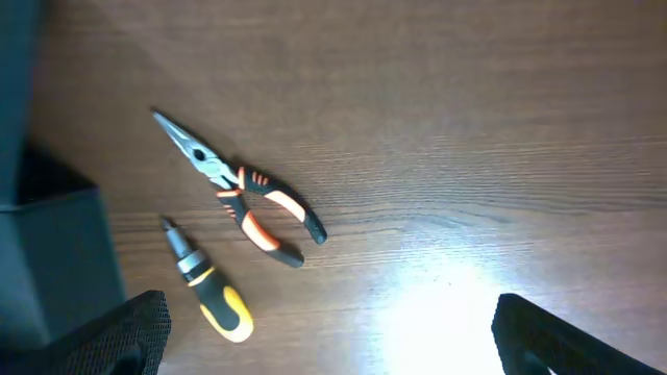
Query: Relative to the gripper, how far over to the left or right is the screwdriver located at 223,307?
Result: Maybe 8.7 cm left.
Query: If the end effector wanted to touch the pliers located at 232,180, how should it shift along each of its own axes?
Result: Move 7.8 cm left, 3.6 cm down and 17.3 cm forward.
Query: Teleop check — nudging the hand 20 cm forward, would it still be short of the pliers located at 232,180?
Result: No
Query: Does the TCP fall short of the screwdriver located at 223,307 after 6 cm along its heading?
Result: Yes
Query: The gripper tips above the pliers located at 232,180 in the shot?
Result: No.
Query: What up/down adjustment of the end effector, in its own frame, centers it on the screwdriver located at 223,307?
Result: Move 13.2 cm down.
